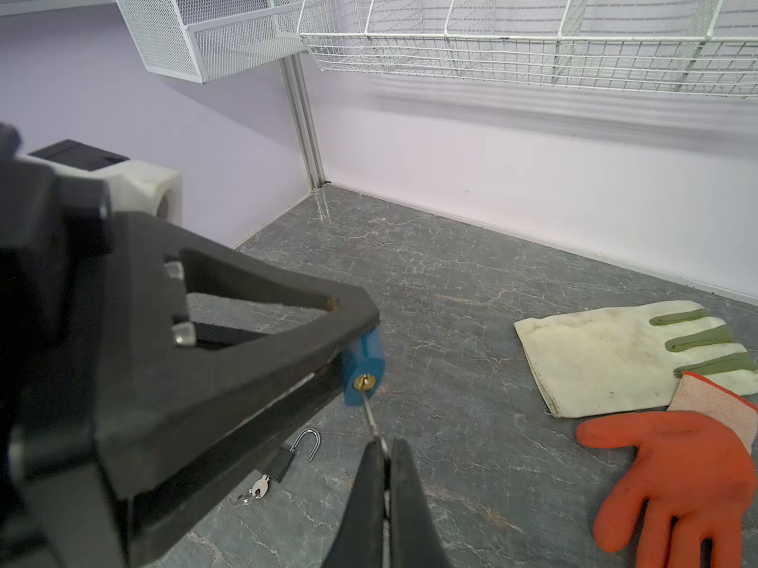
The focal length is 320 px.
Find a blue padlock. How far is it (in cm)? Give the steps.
Position in the image: (364, 354)
Opposite edges: (342, 368), (384, 366)
Span in the image = √((384 − 342)² + (368 − 366)²) = 42 px
True span ≈ 1.5 cm
Depth = focal length × true span ÷ span in the image = 320 × 1.5 ÷ 42 = 11.4 cm
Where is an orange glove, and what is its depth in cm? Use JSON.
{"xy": [693, 470], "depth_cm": 29.3}
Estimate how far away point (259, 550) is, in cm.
29.9
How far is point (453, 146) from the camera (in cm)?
60.3
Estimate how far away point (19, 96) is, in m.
0.396
